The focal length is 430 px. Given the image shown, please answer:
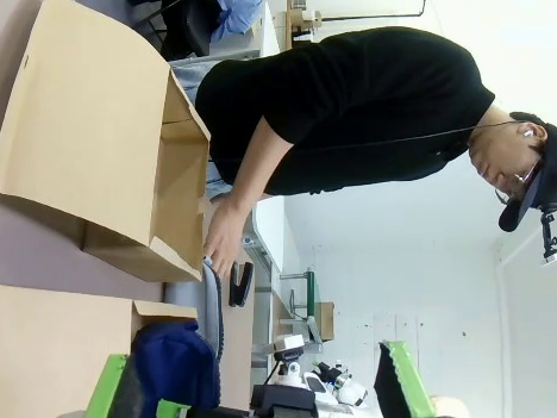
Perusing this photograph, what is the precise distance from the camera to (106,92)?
0.414 m

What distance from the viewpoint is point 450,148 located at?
860mm

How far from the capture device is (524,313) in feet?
9.937

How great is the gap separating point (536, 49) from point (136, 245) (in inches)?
113.10

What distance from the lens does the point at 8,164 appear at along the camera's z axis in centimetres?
30.6

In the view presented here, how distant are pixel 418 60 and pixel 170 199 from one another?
0.511 metres

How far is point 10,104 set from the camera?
0.994 ft

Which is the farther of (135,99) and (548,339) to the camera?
(548,339)

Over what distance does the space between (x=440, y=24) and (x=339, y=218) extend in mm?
1755

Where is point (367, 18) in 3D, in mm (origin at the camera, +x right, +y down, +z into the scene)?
(633, -1344, 2804)

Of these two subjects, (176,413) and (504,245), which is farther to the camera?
(504,245)

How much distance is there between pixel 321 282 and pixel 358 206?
76.6cm

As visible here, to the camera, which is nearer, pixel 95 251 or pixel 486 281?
pixel 95 251

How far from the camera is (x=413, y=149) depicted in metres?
0.845

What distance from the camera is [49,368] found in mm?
292

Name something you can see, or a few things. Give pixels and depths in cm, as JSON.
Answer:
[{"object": "black stapler", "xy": [242, 286], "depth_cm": 109.3}]

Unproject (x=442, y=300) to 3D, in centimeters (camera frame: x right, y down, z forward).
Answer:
(141.5, 76.4, 347.1)

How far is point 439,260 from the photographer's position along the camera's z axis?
11.979ft
